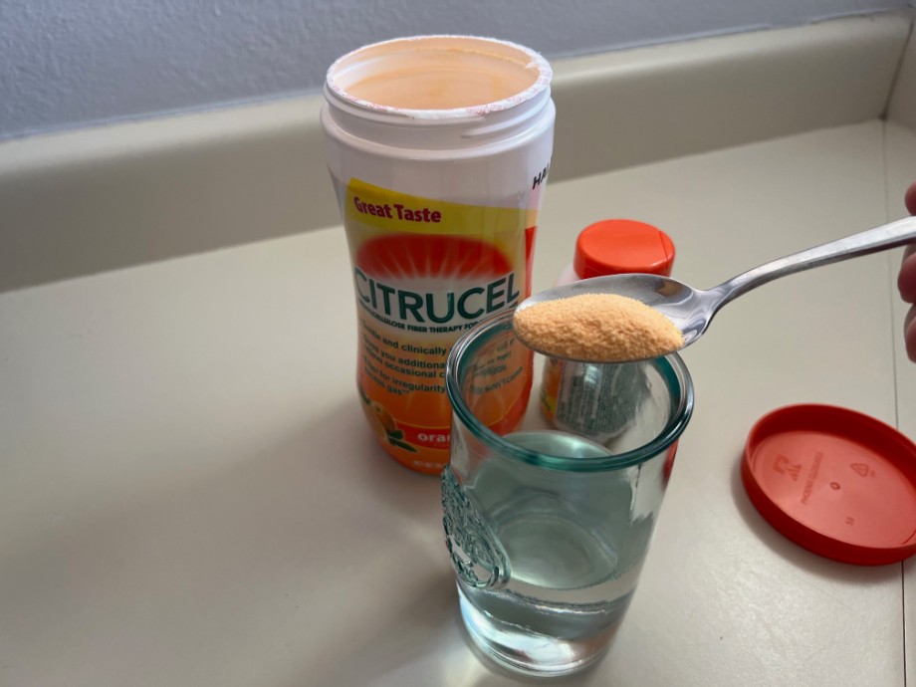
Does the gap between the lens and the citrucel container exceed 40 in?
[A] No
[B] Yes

A

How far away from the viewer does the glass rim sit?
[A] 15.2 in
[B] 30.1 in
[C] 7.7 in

A

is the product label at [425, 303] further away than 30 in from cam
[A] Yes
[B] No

B

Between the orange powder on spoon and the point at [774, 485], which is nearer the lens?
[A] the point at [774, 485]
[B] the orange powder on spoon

B

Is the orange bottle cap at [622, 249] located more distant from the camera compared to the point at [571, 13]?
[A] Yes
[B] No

B

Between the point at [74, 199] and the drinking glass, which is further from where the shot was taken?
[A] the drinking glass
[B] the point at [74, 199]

B

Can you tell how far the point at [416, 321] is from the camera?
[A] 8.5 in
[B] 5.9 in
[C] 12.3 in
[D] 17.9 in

D

